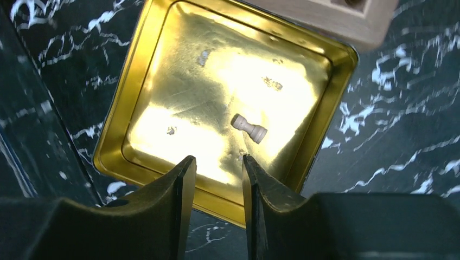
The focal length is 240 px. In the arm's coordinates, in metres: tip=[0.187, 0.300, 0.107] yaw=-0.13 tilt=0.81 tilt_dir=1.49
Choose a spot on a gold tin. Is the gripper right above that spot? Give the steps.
Gold tin: pixel (222, 62)
Where the gripper would land: (226, 143)
Gap right in the picture ≈ -0.003 m
Gap up in the picture ≈ 0.081 m
Picture right, in the arm's axes = (cos(yaw), sin(yaw)) = (cos(-0.13), sin(-0.13)) = (0.992, -0.130)
Picture up, in the arm's axes = (-sin(yaw), cos(yaw)) = (0.130, 0.992)
Move = gap right × picture right + gap up × picture up = -0.003 × (0.992, -0.130) + 0.081 × (0.130, 0.992) = (0.008, 0.081) m
New position = tip + move = (0.187, 0.300) + (0.008, 0.081) = (0.195, 0.381) m
Distance to move = √(0.008² + 0.081²) = 0.081 m
Lined up (within 0.02 m)? 0.081 ≥ 0.02, so no
